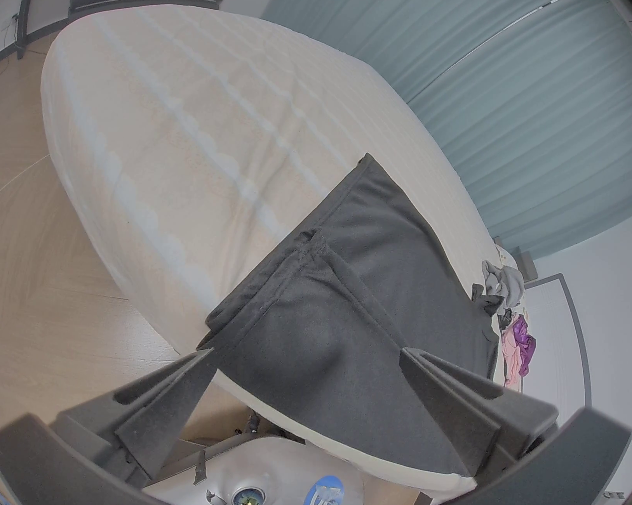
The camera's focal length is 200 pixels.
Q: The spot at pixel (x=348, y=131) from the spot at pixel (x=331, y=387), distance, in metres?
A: My estimate is 0.347 metres.
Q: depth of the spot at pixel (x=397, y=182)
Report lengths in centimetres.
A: I'd estimate 33.6 centimetres.
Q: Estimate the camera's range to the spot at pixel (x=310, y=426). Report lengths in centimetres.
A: That's 11.9 centimetres.
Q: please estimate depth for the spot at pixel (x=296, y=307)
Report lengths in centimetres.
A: Close to 14.2 centimetres.
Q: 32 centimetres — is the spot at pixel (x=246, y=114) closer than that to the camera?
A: yes
